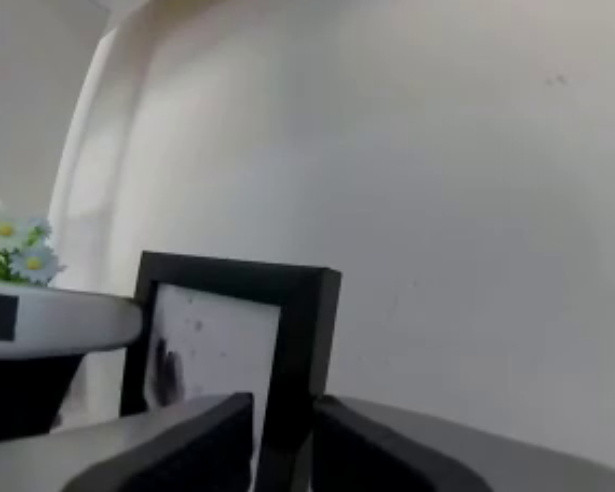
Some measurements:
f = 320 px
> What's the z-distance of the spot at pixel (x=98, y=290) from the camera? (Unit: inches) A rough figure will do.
The depth is 15 inches.
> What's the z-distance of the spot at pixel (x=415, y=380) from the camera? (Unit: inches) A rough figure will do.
The depth is 6 inches.
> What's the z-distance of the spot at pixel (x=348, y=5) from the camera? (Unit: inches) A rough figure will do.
The depth is 9 inches.
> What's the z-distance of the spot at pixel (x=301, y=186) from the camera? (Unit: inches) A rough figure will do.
The depth is 9 inches.
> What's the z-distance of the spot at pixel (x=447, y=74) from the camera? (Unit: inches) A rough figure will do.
The depth is 7 inches.
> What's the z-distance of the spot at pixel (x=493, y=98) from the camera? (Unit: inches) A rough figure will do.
The depth is 7 inches.
